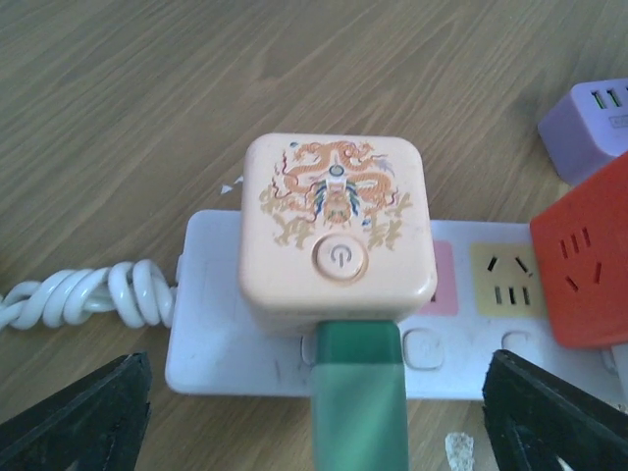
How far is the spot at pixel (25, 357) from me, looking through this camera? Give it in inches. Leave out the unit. 6.9
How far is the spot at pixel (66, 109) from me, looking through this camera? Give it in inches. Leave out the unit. 8.9
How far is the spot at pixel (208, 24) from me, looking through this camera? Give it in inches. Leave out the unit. 10.2
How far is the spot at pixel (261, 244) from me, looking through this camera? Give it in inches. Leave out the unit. 4.2
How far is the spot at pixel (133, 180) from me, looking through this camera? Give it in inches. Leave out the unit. 8.4
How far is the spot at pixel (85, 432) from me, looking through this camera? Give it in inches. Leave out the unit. 2.8
